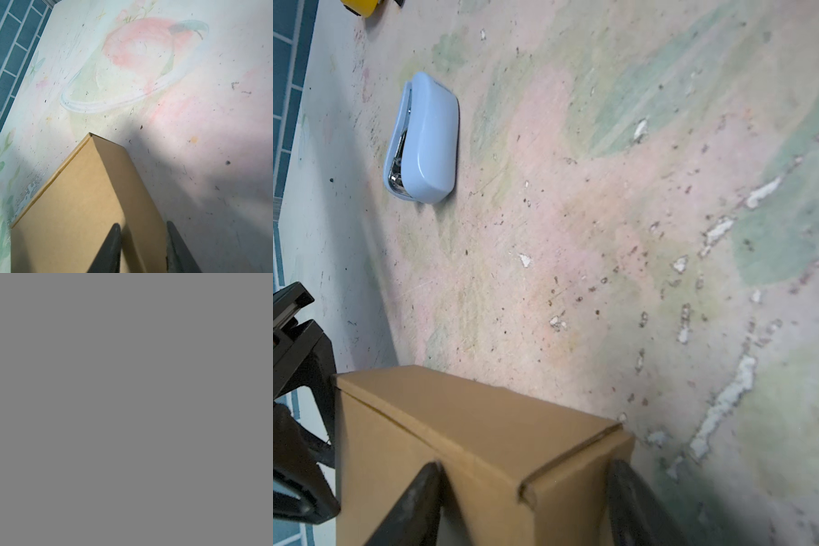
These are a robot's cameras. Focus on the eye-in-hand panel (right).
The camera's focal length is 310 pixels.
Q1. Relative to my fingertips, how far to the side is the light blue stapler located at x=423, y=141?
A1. Left by 4.9 cm.

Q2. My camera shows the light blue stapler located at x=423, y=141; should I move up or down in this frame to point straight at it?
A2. Up.

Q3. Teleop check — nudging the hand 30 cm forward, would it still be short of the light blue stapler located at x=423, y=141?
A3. No.

